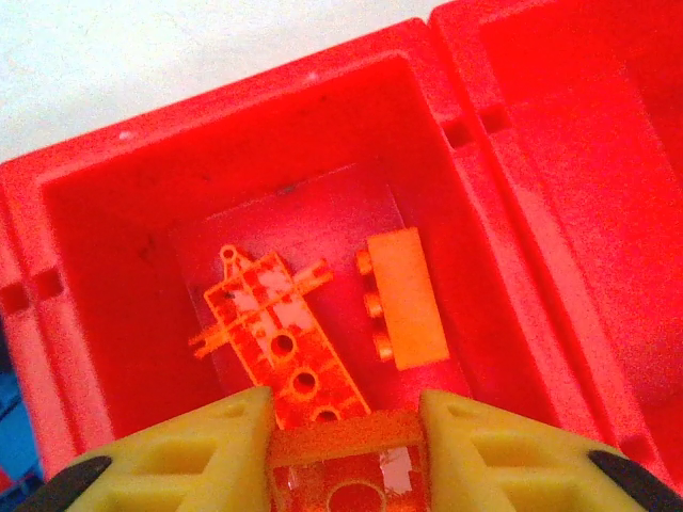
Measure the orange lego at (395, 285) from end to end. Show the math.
True size ~ 4.7 cm
Endpoints: (383, 234), (416, 365)
Apparent size = sqrt((416 - 383)**2 + (365 - 234)**2) = 135 px
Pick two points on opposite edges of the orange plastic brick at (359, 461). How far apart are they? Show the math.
True size ~ 3.0 cm
Endpoints: (268, 461), (426, 461)
Apparent size = 426 - 268 = 158 px
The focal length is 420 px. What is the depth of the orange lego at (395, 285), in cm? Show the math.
Depth = focal length * true size / apparent size = 420 * 4.7 / 135 = 14.6 cm
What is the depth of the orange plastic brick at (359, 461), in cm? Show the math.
Depth = focal length * true size / apparent size = 420 * 3.0 / 158 = 8.0 cm
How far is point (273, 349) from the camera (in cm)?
15.6
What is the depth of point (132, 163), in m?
0.114
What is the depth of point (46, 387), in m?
0.102
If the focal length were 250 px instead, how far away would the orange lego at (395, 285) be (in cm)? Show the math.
Depth = focal length * true size / apparent size = 250 * 4.7 / 135 = 8.7 cm
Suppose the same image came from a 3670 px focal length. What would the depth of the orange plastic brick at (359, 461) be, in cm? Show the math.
Depth = focal length * true size / apparent size = 3670 * 3.0 / 158 = 69.7 cm
